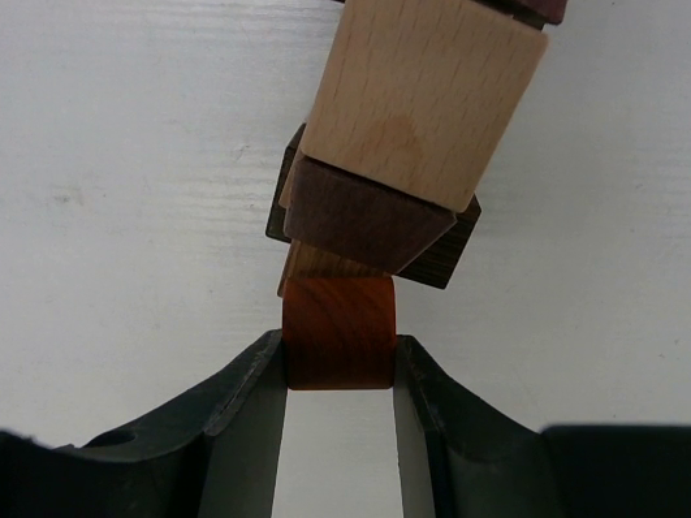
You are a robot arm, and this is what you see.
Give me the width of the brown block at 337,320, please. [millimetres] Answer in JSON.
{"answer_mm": 31}
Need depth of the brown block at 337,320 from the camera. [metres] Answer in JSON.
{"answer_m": 0.140}
